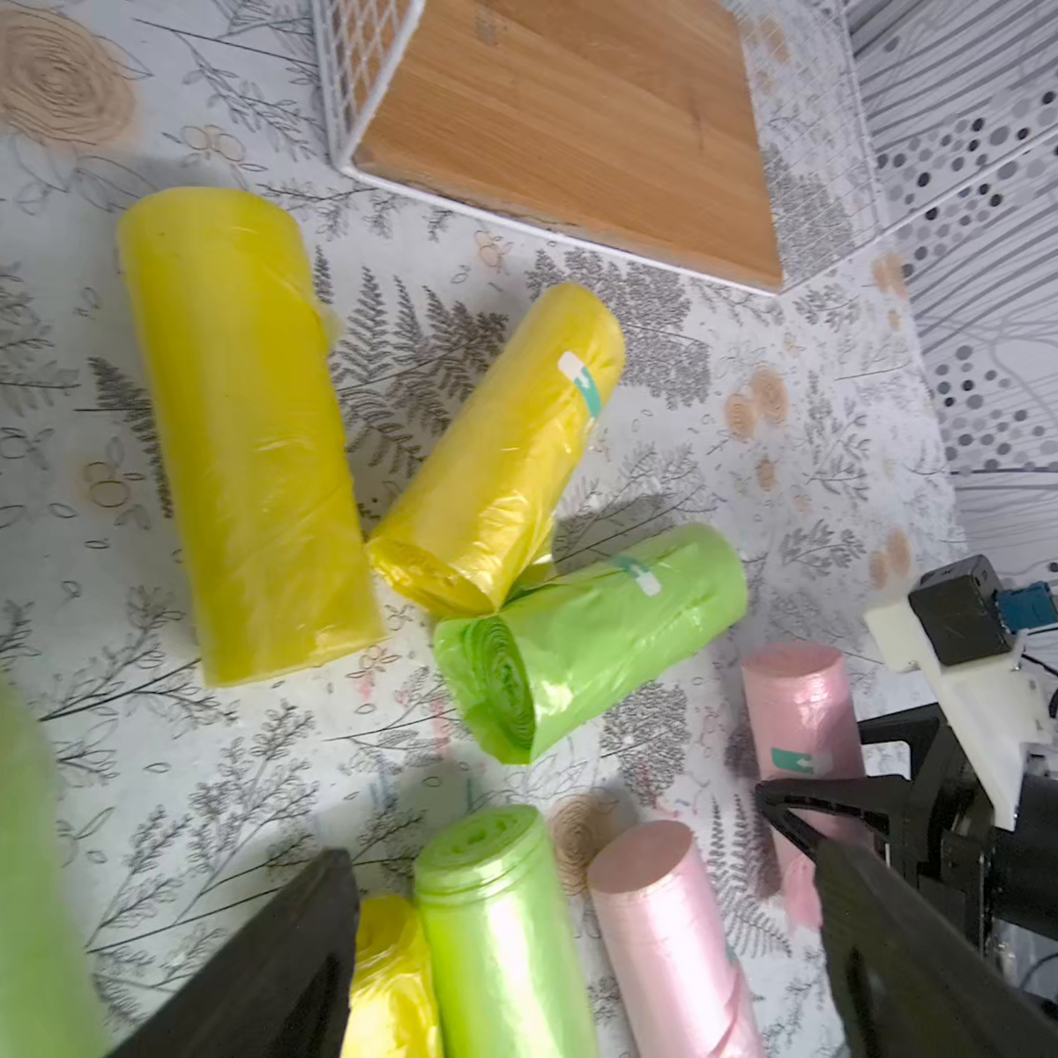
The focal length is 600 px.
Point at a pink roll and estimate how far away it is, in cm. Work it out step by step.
Position in the image: (651, 887)
Edges: (614, 966), (723, 932)
Size in pixels = sqrt((723 - 614)^2 + (966 - 932)^2) = 114 px
Real size: about 4.7 cm
Depth = focal length * real size / size in pixels = 600 * 4.7 / 114 = 24.7 cm
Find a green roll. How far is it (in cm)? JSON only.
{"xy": [539, 666], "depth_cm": 20.5}
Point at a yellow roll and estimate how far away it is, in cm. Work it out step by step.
Position in the image: (233, 339)
Edges: (202, 189), (299, 668)
Size in pixels = sqrt((299 - 202)^2 + (668 - 189)^2) = 489 px
Real size: about 13.0 cm
Depth = focal length * real size / size in pixels = 600 * 13.0 / 489 = 16.0 cm
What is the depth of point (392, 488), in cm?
23.6
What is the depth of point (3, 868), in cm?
13.1
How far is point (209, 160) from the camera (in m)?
0.212
